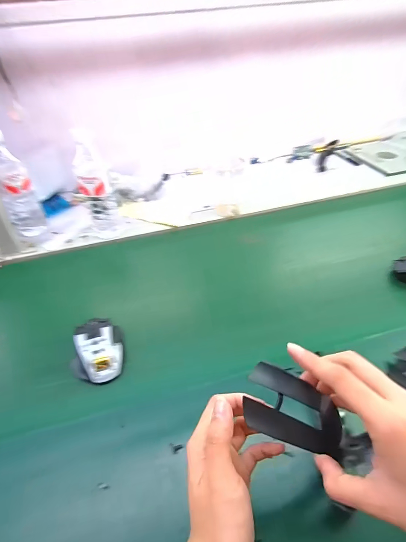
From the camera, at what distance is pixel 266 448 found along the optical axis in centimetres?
27.0

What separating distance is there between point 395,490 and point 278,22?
113.6 centimetres

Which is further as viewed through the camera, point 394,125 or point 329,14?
point 394,125

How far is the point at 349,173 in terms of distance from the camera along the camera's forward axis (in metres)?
0.931

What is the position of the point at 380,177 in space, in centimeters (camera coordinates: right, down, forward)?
(48.7, -25.5, 90.0)

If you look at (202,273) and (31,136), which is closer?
(31,136)

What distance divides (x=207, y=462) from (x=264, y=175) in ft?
2.844

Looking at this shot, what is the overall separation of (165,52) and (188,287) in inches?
24.34

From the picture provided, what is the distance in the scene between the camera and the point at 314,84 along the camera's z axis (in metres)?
1.018

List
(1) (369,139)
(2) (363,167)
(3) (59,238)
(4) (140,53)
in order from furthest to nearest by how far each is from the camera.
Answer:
(1) (369,139) > (2) (363,167) > (4) (140,53) > (3) (59,238)

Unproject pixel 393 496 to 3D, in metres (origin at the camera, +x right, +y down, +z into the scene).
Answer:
(0.120, 0.142, 0.198)

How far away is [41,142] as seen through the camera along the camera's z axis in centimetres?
76.3

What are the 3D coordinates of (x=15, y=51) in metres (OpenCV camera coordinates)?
(-0.389, -0.451, 0.668)

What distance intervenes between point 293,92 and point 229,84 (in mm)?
211

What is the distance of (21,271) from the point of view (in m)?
0.739

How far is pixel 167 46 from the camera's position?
84.2 centimetres

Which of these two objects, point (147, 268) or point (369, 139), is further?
point (369, 139)

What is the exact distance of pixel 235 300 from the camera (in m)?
0.929

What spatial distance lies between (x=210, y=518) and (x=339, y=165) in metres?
0.974

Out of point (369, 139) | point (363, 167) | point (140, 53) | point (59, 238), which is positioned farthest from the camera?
point (369, 139)

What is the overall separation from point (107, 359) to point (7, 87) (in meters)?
0.614

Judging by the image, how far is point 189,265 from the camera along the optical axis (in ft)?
3.044

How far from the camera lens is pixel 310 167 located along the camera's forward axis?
97.2cm
